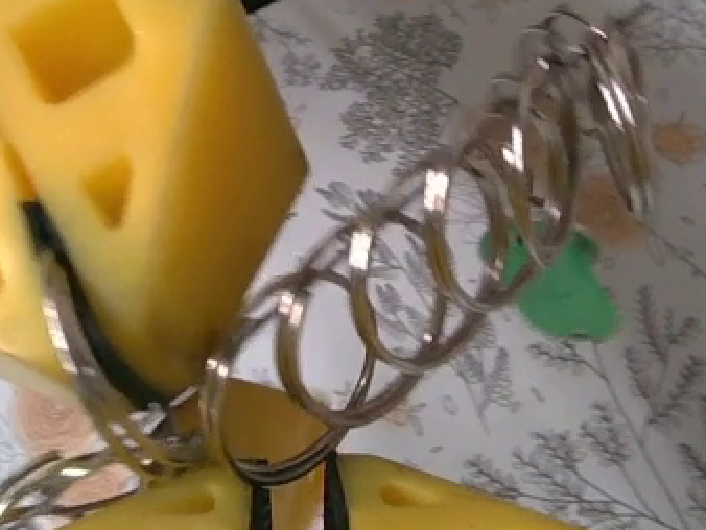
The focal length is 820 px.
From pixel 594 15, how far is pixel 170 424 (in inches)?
11.63

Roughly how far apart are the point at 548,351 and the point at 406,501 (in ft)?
0.636

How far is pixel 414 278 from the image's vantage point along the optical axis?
11.41 inches

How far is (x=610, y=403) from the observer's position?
10.12 inches

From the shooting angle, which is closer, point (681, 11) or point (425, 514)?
point (425, 514)

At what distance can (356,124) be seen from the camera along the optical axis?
1.071 ft

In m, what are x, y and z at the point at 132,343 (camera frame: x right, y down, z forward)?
(-0.019, 0.007, 0.068)

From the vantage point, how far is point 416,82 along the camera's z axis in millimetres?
330

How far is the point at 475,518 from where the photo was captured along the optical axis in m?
0.077

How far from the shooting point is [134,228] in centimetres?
6.8

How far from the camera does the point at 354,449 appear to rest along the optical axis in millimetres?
267

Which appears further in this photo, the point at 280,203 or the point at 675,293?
the point at 675,293

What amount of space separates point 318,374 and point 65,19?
0.216 metres

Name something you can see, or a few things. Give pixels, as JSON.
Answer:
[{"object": "rings", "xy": [502, 218]}, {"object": "green key", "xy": [558, 291]}, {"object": "keyring", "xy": [289, 468]}]

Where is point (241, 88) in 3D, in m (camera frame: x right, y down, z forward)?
(-0.011, -0.017, 0.077)

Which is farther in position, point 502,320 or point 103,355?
point 502,320

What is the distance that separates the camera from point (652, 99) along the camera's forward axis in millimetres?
302
